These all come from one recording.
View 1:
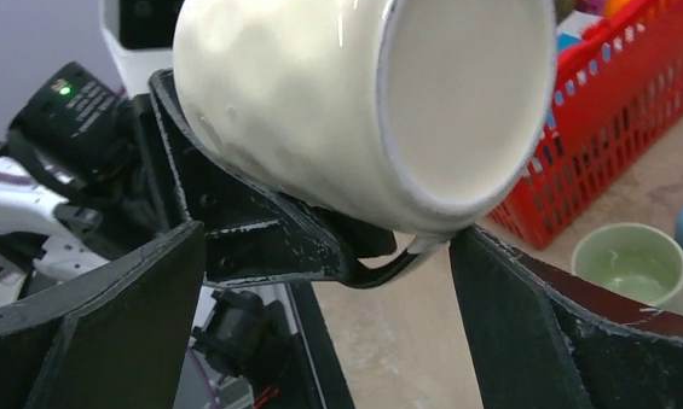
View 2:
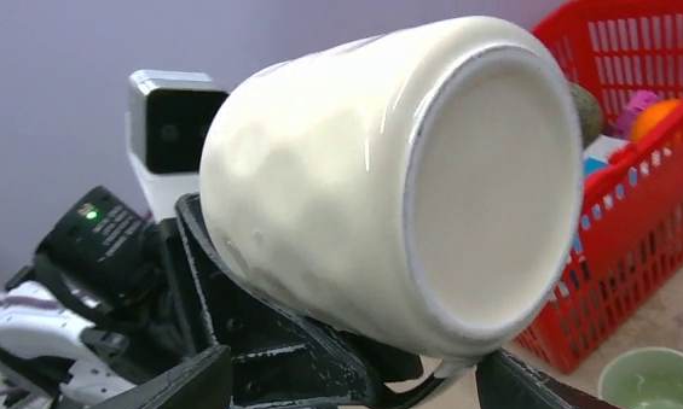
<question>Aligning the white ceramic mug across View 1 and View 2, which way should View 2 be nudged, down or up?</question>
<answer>Up.</answer>
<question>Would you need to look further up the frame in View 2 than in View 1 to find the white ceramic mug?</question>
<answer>No.</answer>
